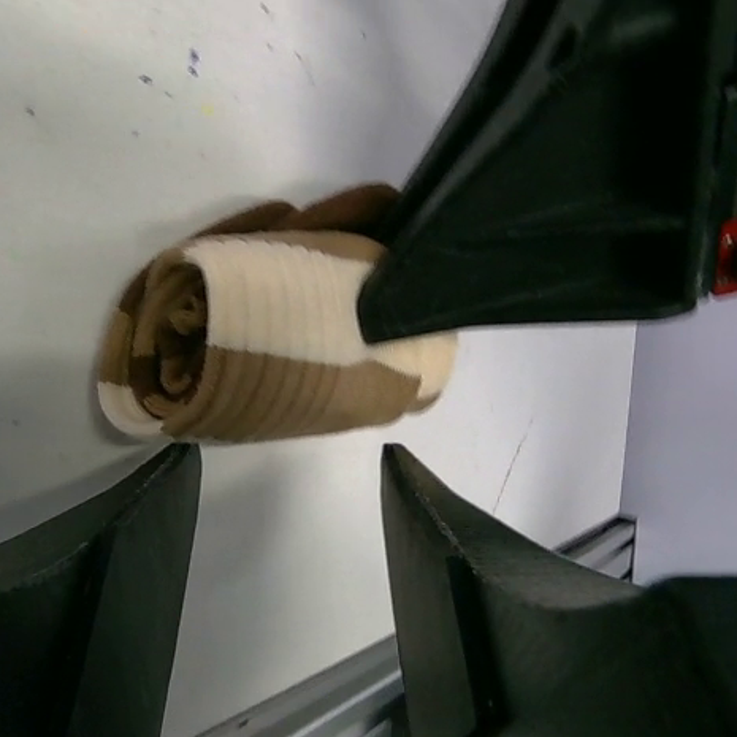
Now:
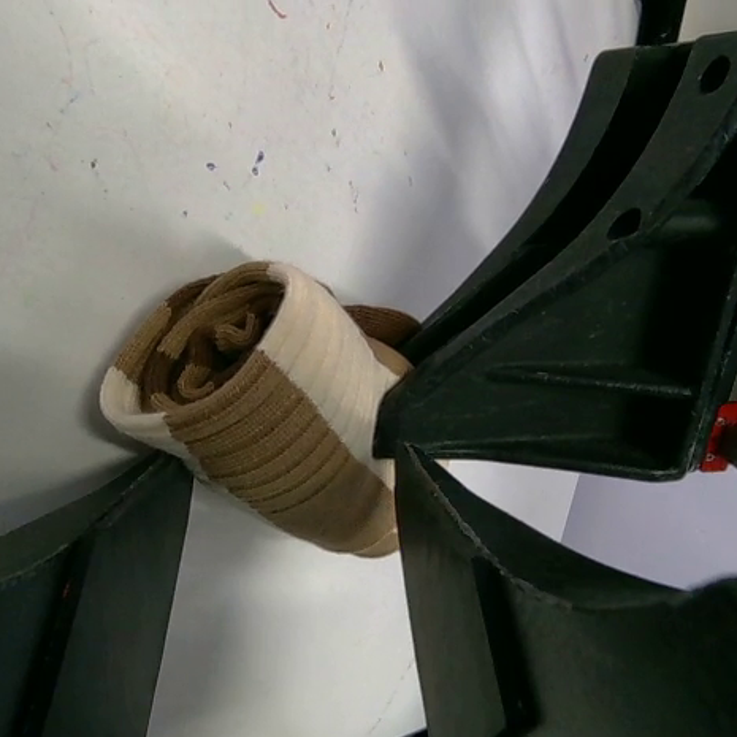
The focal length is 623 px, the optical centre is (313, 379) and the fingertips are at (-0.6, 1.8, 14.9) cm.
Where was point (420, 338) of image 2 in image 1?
[394, 213]
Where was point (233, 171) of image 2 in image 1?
[170, 78]
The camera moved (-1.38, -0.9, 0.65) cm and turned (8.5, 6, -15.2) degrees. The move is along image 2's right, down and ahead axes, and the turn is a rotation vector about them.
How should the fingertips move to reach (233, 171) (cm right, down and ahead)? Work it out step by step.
Match in image 1: (170, 78)
Lens distortion: small
Without the rotation = (170, 78) rotated by (-8.5, -6, 15.2) degrees = (181, 145)
Disparity in x = 181 − 233 = -52 px
Pixels from centre = 181 − 313 = -132 px
Depth = (focal length × move right − pixels from centre × move ahead) / disparity = (623 × (-1.38) − (-132) × 0.65) / (-52) = (-859.74 − (-85.8)) / (-52) = -773.94 / (-52) = 14.9 cm
Right of the camera = (x − centre x) × depth / focal length = (233 − 313) × 14.9 / 623 = -1.9 cm
Down from the camera = (y − centre y) × depth / focal length = (171 − 379) × 14.9 / 623 = -5.0 cm
From the fingertips = (right, down, depth) − fingertips = (-1.9, -5.0, 14.9) − (-0.6, 1.8, 14.9) = (-1.3, -6.8, 0.0) cm
If I closed now, would that point be between the fingertips? no
